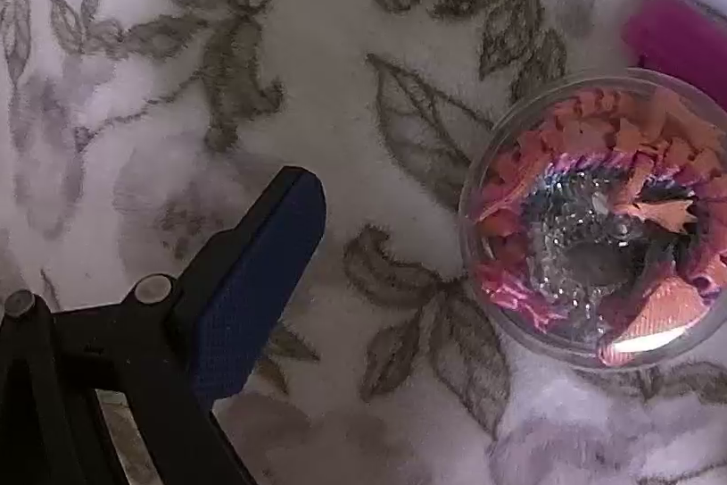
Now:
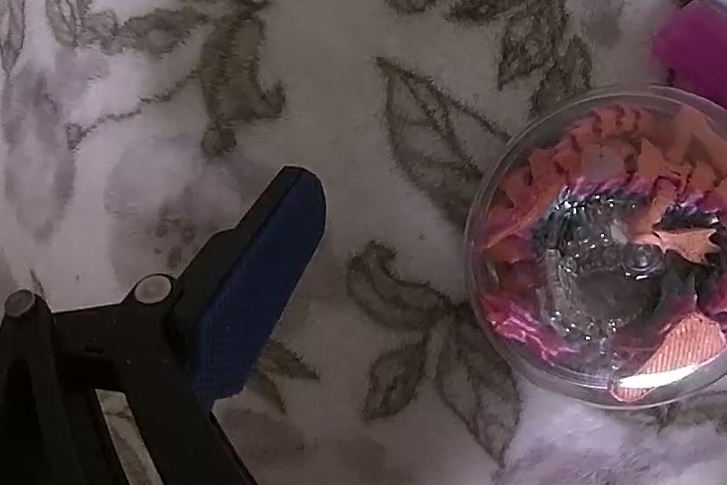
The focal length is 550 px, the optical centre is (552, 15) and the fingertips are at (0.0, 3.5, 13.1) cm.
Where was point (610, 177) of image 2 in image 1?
[591, 153]
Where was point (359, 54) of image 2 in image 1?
[351, 50]
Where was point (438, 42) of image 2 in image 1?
[423, 38]
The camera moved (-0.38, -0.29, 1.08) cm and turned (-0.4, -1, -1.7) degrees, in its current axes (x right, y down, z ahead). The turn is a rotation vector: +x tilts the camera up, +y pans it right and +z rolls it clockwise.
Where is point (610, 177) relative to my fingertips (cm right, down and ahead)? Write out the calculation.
Same point in image 1: (591, 153)
Lens distortion: too large to triangulate
Estimated depth: about 10.6 cm
Right of the camera = (x - centre x) * depth / focal length = (610 - 552) * 10.6 / 550 = 1.1 cm
Down from the camera = (y - centre y) * depth / focal length = (177 - 15) * 10.6 / 550 = 3.1 cm
From the fingertips = (right, down, depth) - fingertips = (1.1, 3.1, 10.6) - (0.0, 3.5, 13.1) = (1.1, -0.4, -2.5) cm
Between the fingers? yes
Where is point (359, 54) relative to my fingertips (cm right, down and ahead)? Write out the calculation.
Same point in image 1: (351, 50)
Lens distortion: small
Corrected for the turn = (351, 50) rotated by (0.4, 1, 1.7) degrees = (361, 40)
Disparity in y = 40 - 54 = -14 px
Pixels from centre = 40 - 15 = 25 px
Depth = (focal length * move down - pixels from centre * move ahead) / disparity = (550 * (-0.29) - 25 * 1.08) / (-14) = (-159.5 - 27) / (-14) = -186.5 / (-14) = 13.3 cm
Right of the camera: about -4.9 cm
Down from the camera: about 1.0 cm
From the fingertips = (right, down, depth) - fingertips = (-4.9, 1.0, 13.3) - (0.0, 3.5, 13.1) = (-4.9, -2.5, 0.2) cm
Between the fingers? no
